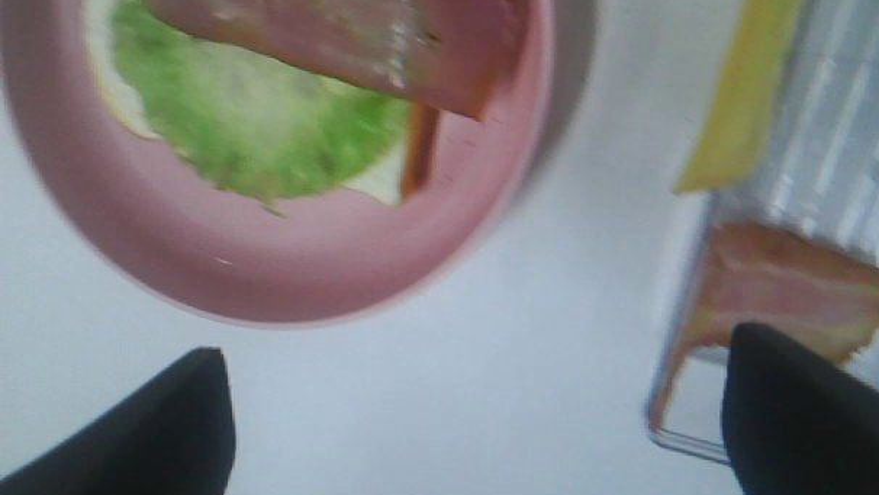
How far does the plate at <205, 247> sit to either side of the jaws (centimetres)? 10.1 centimetres left
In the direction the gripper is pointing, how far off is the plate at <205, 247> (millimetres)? 169 millimetres
